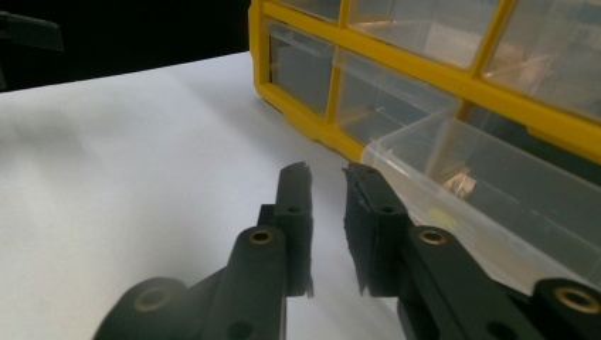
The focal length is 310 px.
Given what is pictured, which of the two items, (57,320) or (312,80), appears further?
(312,80)

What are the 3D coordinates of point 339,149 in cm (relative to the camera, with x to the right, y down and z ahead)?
(3.9, -2.0, 30.7)

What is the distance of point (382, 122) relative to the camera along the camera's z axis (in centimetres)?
26.6

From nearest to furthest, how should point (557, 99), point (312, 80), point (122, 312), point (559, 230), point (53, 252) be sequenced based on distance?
point (122, 312)
point (557, 99)
point (559, 230)
point (53, 252)
point (312, 80)

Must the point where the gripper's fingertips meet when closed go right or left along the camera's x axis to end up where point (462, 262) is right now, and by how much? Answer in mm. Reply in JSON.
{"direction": "right", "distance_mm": 24}

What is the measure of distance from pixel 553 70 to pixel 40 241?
34.1 cm

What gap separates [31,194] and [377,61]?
0.992ft

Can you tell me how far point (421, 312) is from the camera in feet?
0.220

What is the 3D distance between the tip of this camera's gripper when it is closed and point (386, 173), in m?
0.048

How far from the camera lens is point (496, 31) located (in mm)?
172

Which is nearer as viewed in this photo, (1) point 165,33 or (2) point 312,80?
(2) point 312,80

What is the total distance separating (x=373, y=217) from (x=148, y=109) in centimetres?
36.8

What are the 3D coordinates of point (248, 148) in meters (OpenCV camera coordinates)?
(-0.053, -0.022, 0.321)

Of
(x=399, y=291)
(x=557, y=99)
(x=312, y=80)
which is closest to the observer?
(x=399, y=291)

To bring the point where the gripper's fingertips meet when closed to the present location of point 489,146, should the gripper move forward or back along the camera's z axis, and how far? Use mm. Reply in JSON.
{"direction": "forward", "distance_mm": 66}

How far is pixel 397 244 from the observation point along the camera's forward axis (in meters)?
0.077

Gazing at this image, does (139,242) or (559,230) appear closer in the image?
(559,230)

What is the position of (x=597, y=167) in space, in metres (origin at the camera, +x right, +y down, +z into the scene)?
(0.160, -0.001, 0.165)

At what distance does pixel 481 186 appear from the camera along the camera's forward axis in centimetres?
20.9

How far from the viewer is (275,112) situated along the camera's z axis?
38.0cm

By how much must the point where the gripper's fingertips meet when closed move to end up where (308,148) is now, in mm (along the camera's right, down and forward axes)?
(0, -29, 214)

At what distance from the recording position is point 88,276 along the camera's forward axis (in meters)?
0.201

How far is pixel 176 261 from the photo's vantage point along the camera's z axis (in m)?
0.214

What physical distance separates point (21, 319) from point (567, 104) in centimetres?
32.4

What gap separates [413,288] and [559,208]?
164 millimetres

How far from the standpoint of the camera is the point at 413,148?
183 mm

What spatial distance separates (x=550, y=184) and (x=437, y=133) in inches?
2.67
